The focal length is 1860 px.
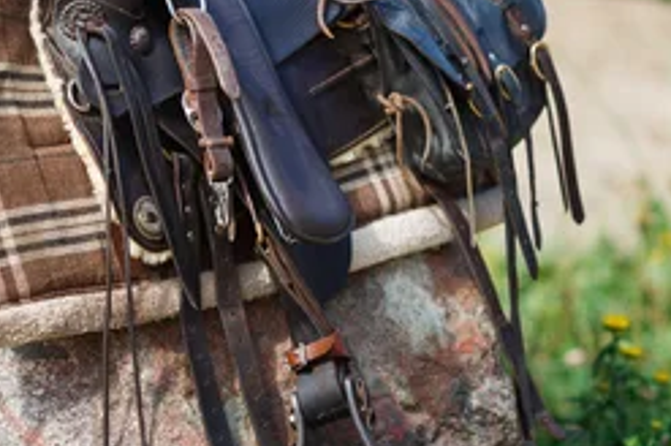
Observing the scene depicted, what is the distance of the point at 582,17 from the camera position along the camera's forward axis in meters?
7.38

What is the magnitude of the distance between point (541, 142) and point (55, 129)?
391cm

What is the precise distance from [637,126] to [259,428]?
4058 millimetres

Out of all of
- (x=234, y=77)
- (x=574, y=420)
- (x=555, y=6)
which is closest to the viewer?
(x=234, y=77)

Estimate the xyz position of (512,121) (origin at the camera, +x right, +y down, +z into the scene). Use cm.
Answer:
(23, -13, 236)

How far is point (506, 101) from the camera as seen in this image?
234 cm

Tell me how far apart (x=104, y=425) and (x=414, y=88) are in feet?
1.83

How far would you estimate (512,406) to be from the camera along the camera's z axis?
233 centimetres

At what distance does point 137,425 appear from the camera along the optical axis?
6.86ft

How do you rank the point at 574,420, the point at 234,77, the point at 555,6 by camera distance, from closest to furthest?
the point at 234,77
the point at 574,420
the point at 555,6

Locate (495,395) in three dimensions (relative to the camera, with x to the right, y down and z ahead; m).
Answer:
(0.20, 0.21, 2.31)

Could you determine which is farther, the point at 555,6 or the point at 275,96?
the point at 555,6

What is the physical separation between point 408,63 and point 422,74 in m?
0.02

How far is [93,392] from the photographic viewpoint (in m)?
2.09

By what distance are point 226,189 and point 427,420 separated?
17.3 inches

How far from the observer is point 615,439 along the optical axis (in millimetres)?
2994

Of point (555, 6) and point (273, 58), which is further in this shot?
point (555, 6)

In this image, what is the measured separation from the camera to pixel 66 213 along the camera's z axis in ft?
6.68

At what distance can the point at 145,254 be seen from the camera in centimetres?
204

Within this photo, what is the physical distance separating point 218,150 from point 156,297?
0.62 feet

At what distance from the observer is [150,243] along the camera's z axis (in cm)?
204

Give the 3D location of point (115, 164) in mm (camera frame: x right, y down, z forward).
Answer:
(-236, -63, 2003)
